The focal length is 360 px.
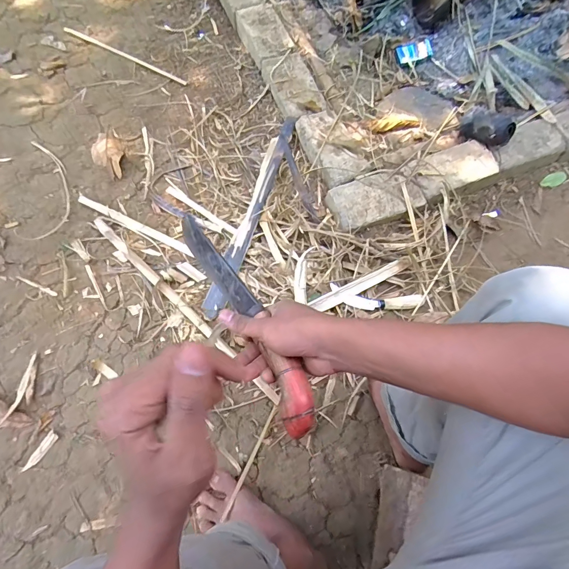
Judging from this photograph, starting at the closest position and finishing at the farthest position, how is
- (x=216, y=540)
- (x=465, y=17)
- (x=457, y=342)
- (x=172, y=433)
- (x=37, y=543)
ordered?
(x=172, y=433) < (x=457, y=342) < (x=216, y=540) < (x=37, y=543) < (x=465, y=17)

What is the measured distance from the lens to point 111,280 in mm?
799

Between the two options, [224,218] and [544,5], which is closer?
[224,218]

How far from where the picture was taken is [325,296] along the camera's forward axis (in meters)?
0.770

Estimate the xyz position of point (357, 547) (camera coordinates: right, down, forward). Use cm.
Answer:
(12.5, 45.2, 62.5)

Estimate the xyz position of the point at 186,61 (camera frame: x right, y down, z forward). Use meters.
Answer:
(-0.291, -0.660, 1.080)

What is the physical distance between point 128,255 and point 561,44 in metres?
1.610

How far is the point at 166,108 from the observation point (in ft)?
3.313

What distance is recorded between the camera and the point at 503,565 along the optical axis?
35.7 centimetres

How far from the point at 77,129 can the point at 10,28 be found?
516 millimetres

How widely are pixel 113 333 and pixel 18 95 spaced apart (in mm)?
812

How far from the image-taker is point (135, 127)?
977mm

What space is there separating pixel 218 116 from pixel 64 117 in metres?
0.426

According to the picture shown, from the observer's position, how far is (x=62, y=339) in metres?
0.756

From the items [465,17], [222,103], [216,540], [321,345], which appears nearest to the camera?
[321,345]

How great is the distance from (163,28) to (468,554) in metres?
1.434

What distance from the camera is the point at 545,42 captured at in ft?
4.052

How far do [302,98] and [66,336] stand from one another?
791mm

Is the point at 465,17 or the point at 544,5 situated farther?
the point at 544,5

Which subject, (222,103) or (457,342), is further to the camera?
(222,103)

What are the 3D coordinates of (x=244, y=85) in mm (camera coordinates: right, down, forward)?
(-112, -556, 1021)

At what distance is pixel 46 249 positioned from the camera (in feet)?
2.727

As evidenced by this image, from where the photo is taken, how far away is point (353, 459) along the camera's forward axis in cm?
67.6
